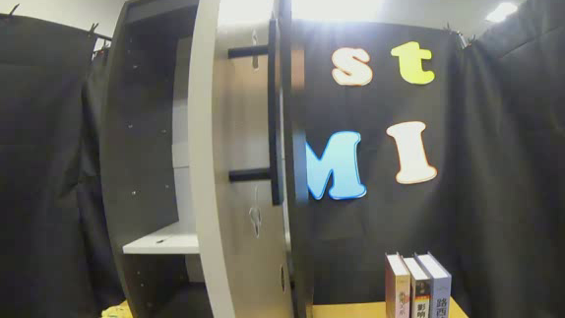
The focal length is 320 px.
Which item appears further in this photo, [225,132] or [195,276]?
[195,276]

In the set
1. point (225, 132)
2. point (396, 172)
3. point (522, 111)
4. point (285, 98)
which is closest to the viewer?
point (225, 132)

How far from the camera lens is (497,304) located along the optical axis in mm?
793

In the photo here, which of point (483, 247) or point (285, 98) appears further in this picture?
point (483, 247)

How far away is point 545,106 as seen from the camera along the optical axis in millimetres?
711

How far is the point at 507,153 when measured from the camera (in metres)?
0.902

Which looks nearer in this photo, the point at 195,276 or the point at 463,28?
the point at 195,276

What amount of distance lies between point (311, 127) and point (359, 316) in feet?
2.671

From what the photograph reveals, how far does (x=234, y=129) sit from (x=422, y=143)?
1135 mm

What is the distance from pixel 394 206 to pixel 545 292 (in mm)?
667

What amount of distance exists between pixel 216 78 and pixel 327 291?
1110 millimetres

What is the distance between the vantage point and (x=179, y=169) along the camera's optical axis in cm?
81.2

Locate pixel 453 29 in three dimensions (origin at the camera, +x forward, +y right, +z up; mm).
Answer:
(1346, 811, 823)

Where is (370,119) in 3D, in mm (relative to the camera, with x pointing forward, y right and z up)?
(1244, 348, 189)

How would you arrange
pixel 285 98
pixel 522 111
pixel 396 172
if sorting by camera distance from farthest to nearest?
pixel 396 172, pixel 522 111, pixel 285 98

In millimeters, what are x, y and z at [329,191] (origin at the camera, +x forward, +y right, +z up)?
(1180, 176, -139)

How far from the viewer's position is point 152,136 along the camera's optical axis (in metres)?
0.740

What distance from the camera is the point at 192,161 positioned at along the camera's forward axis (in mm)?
171

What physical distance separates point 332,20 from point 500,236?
4.341 ft

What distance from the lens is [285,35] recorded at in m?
0.531

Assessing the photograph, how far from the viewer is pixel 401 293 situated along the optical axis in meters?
0.542

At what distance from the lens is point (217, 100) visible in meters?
0.180

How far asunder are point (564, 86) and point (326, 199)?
94.8cm
